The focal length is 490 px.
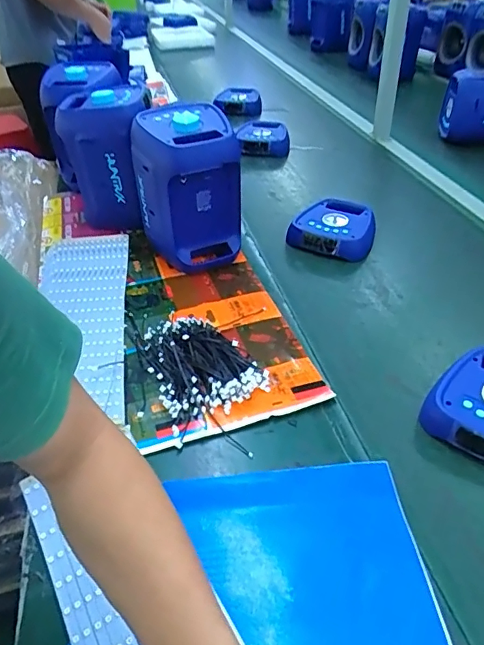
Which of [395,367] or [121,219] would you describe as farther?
[121,219]

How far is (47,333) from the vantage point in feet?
1.03

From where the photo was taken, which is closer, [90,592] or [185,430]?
[90,592]

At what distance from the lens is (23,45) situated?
1.39m

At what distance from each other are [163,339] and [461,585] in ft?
1.55

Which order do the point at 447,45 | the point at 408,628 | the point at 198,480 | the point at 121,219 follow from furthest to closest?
the point at 447,45
the point at 121,219
the point at 198,480
the point at 408,628

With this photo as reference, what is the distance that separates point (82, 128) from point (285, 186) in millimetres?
471

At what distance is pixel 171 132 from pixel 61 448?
0.53 meters

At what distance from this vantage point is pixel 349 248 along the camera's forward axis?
89.8cm

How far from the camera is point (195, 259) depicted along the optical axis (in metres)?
0.90

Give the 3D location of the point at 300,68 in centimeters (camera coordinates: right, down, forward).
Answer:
(19.4, -83.8, 161.2)

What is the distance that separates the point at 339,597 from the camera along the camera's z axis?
18.61 inches

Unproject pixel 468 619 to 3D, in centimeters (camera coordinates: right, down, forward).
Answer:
(21.1, 27.7, 45.5)

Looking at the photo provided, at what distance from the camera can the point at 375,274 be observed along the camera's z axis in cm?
87.5

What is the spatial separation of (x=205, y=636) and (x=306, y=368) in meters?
0.41

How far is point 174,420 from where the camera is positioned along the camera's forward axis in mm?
628

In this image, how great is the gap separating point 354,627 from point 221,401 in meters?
0.29

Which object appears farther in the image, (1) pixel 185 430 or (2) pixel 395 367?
(2) pixel 395 367

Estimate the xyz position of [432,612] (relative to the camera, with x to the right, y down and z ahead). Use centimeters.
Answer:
(17.6, 26.7, 45.1)

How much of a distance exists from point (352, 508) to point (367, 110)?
109.9 cm

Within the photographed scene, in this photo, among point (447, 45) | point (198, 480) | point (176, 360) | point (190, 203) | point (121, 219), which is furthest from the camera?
point (447, 45)

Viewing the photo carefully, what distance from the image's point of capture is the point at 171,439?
60.6cm

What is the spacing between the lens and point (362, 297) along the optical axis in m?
0.82
